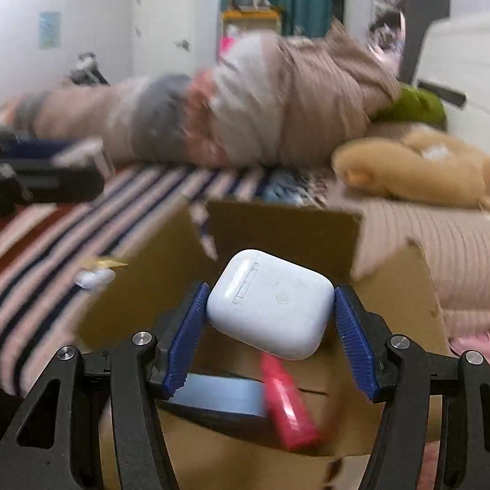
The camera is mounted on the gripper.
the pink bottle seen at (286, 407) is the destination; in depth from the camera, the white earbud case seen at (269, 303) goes farther
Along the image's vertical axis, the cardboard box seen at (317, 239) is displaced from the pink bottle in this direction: up.
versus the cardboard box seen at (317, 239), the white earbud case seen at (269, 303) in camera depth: closer
